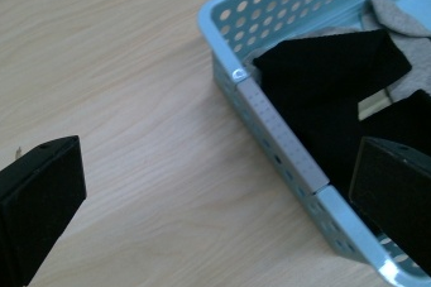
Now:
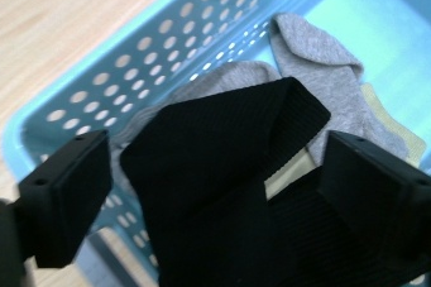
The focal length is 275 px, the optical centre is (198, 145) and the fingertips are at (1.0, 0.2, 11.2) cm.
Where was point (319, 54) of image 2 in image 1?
[403, 27]
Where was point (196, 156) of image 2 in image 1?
[312, 67]
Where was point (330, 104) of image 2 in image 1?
[411, 60]
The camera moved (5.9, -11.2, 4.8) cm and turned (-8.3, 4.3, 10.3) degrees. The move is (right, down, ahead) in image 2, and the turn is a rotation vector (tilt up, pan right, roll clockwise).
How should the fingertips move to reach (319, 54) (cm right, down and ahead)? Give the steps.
Same point in image 1: (403, 27)
Lens distortion: small
With the camera's turn undone = (403, 27) rotated by (8.3, -4.3, -10.3) degrees = (360, -51)
Disparity in y = -51 − 54 = -105 px
Pixels from centre = -51 − 145 = -196 px
Depth = (focal length × move down − pixels from centre × move ahead) ÷ disparity = (275 × (-11.2) − (-196) × 4.8) ÷ (-105) = (-3080 − (-940.8)) ÷ (-105) = -2139.2 ÷ (-105) = 20.4 cm
Right of the camera = (x − centre x) × depth ÷ focal length = (319 − 198) × 20.4 ÷ 275 = 9.0 cm
Down from the camera = (y − centre y) × depth ÷ focal length = (54 − 145) × 20.4 ÷ 275 = -6.8 cm
From the fingertips = (right, down, depth) − fingertips = (9.0, -6.8, 20.4) − (1.0, 0.2, 11.2) = (8.0, -7.0, 9.2) cm
Between the fingers? no
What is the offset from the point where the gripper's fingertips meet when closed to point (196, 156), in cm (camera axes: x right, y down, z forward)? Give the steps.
Same point in image 1: (312, 67)
Lens distortion: small
With the camera's turn undone = (312, 67) rotated by (8.3, -4.3, -10.3) degrees = (275, 6)
Disparity in y = 6 − 156 = -150 px
Pixels from centre = 6 − 145 = -139 px
Depth = (focal length × move down − pixels from centre × move ahead) ÷ disparity = (275 × (-11.2) − (-139) × 4.8) ÷ (-150) = (-3080 − (-667.2)) ÷ (-150) = -2412.8 ÷ (-150) = 16.1 cm
Right of the camera = (x − centre x) × depth ÷ focal length = (196 − 198) × 16.1 ÷ 275 = -0.1 cm
Down from the camera = (y − centre y) × depth ÷ focal length = (156 − 145) × 16.1 ÷ 275 = 0.6 cm
From the fingertips = (right, down, depth) − fingertips = (-0.1, 0.6, 16.1) − (1.0, 0.2, 11.2) = (-1.1, 0.4, 4.9) cm
Between the fingers? no
